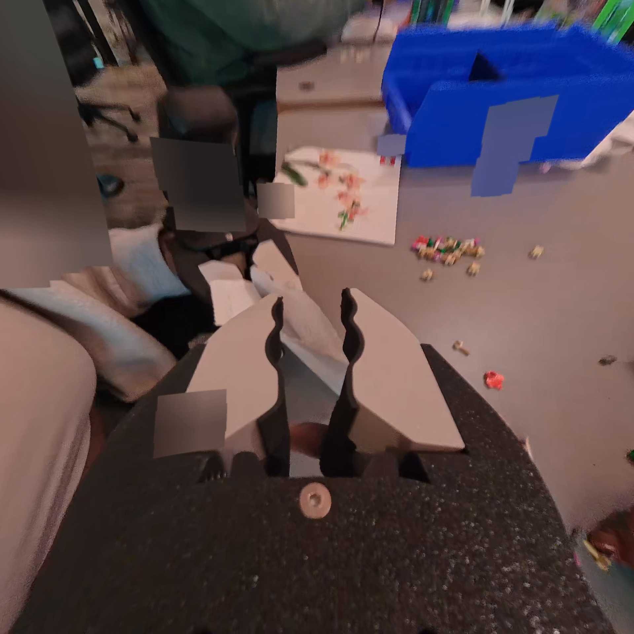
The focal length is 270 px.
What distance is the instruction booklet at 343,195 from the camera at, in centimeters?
36.6 cm.
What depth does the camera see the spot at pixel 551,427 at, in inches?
8.0 in.
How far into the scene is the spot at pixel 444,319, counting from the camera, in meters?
0.258 m.
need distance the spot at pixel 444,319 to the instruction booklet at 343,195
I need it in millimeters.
219 mm.
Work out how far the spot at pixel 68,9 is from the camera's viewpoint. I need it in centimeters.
163.0 cm.
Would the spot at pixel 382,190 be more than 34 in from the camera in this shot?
No.
